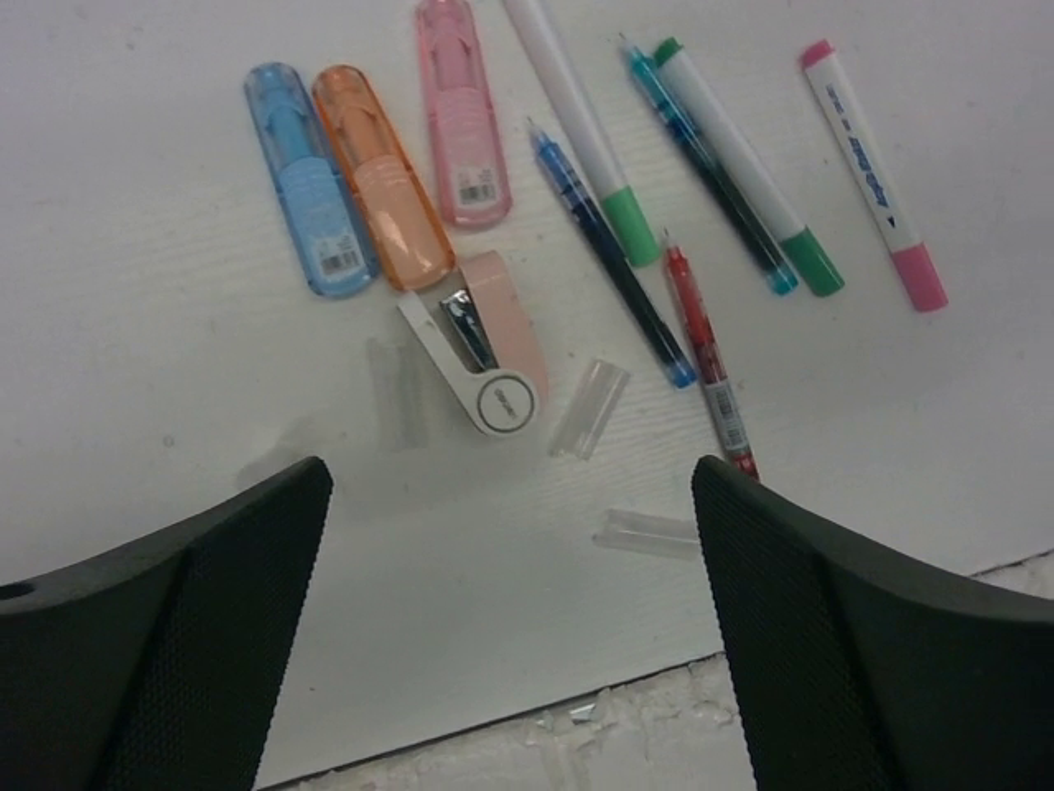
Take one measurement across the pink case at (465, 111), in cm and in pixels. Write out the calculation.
Real size ~ 2.4 cm
Opposite edges: (428, 117), (492, 107)
Apparent size = sqrt((492 - 428)**2 + (117 - 107)**2) = 65 px
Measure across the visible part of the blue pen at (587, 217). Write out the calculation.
Real size ~ 12.1 cm
Opposite edges: (531, 124), (689, 385)
Apparent size = sqrt((689 - 531)**2 + (385 - 124)**2) = 305 px
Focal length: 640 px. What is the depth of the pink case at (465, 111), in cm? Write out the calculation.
Distance = focal length * real size / apparent size = 640 * 2.4 / 65 = 23.6 cm
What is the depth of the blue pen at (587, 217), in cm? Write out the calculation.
Distance = focal length * real size / apparent size = 640 * 12.1 / 305 = 25.4 cm
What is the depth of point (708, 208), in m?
0.26
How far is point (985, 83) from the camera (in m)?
0.28
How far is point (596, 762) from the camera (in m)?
0.27
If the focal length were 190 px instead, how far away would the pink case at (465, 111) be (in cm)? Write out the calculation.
Distance = focal length * real size / apparent size = 190 * 2.4 / 65 = 7.0 cm
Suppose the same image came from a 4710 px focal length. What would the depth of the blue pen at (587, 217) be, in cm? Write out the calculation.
Distance = focal length * real size / apparent size = 4710 * 12.1 / 305 = 186.9 cm
